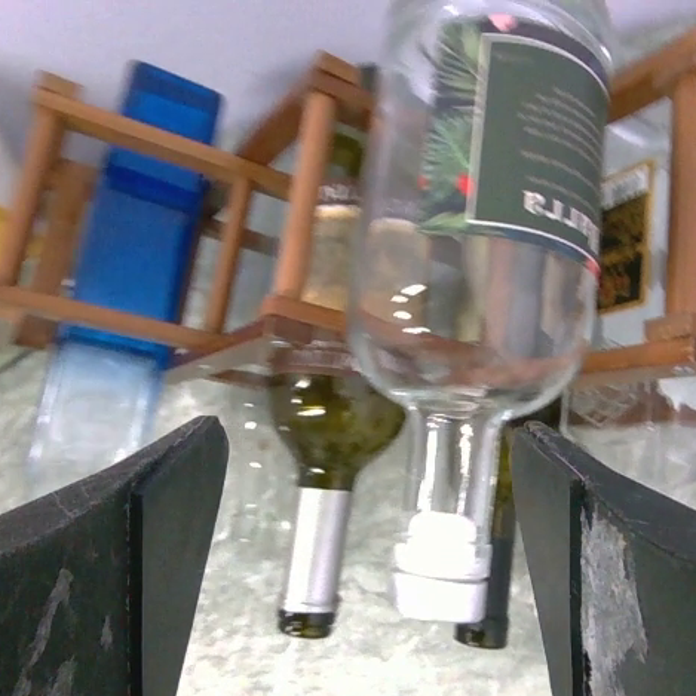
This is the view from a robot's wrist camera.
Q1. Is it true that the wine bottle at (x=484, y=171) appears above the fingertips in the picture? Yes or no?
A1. Yes

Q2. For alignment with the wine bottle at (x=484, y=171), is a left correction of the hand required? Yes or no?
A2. No

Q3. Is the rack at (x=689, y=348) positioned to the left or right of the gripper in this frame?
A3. right

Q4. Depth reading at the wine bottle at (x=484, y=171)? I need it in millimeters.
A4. 205

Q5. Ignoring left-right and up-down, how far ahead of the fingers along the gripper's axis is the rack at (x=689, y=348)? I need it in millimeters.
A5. 57

